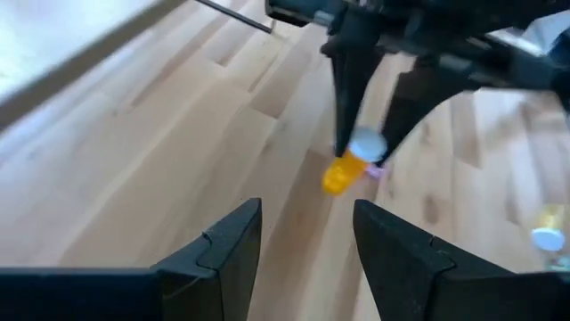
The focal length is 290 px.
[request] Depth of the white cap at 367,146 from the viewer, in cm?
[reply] 20.5 centimeters
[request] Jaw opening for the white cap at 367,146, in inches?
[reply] 1.0 inches
